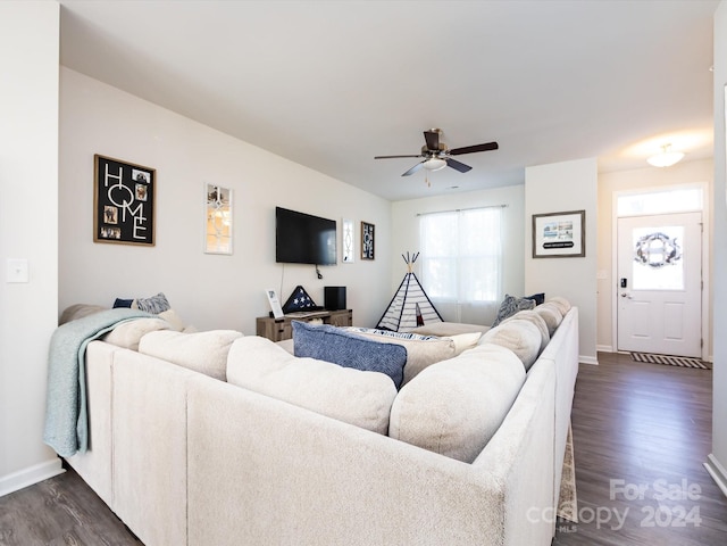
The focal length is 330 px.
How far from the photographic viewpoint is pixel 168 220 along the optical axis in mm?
2922

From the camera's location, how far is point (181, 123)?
304 centimetres

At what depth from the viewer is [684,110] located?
9.63ft

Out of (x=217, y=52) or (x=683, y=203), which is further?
(x=683, y=203)

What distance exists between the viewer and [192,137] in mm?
3133

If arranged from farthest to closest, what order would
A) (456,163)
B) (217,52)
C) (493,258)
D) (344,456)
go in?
(493,258) → (456,163) → (217,52) → (344,456)

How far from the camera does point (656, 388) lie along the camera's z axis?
10.4 ft

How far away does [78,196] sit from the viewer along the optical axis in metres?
2.39

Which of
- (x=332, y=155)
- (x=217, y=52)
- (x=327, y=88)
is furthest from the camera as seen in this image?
(x=332, y=155)

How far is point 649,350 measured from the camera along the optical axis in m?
4.53

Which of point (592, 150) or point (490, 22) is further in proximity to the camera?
point (592, 150)

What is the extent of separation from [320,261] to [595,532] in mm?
3694

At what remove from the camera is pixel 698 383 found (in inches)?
130

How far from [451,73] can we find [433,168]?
42.1 inches

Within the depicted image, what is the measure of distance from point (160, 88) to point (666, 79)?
3856 mm

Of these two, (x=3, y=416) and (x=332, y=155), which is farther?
(x=332, y=155)

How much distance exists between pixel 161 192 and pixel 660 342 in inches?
243

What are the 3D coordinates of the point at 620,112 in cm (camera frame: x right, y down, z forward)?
(229, -143, 296)

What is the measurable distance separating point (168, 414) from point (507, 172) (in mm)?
4791

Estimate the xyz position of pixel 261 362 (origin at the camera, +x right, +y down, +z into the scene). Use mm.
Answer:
(-326, 286, 1066)

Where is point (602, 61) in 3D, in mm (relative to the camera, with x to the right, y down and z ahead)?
(1637, -1442, 2275)

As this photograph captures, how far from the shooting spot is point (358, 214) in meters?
5.49

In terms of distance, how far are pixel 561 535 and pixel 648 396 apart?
2.29 m
